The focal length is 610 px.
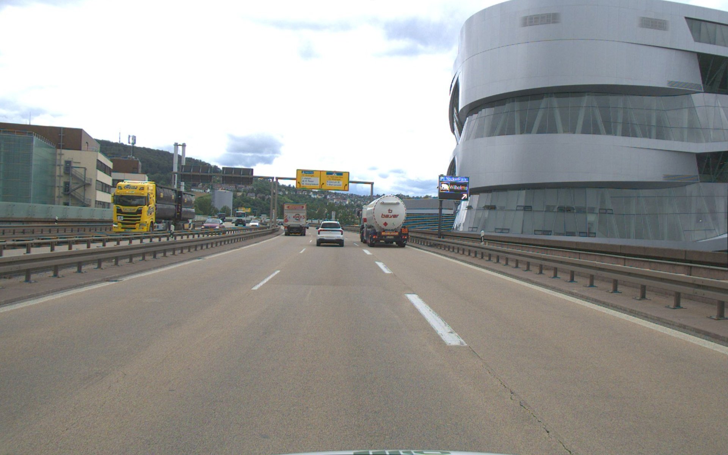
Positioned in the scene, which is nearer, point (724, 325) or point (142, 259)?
point (724, 325)

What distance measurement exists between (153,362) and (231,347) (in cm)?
116

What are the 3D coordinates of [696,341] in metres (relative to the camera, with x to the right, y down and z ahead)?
(4.46, 1.53, 8.38)

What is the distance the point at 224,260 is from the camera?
2437 centimetres

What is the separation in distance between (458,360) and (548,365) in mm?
997

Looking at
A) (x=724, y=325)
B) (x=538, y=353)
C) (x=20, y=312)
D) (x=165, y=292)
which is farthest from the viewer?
(x=165, y=292)

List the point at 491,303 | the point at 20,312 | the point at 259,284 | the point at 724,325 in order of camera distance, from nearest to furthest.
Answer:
1. the point at 724,325
2. the point at 20,312
3. the point at 491,303
4. the point at 259,284

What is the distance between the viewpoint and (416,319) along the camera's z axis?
9973 millimetres

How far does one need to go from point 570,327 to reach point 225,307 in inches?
234

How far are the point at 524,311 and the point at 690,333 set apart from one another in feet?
9.34

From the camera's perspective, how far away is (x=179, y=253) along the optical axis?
2658cm

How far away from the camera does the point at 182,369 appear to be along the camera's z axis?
6335 millimetres

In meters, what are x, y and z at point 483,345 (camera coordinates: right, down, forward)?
(1.46, 1.49, 7.88)

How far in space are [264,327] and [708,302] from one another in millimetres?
8560

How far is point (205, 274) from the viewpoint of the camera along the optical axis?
17.8 metres

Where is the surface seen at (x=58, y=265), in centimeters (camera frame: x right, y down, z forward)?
(-756, 97, 1487)

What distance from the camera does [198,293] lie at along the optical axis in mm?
13088

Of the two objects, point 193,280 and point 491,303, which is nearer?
point 491,303

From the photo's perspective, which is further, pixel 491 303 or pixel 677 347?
pixel 491 303

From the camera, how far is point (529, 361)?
23.0 ft

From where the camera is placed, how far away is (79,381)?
5.85 meters

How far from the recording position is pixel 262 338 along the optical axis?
8182 mm

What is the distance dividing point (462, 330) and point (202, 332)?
374 cm
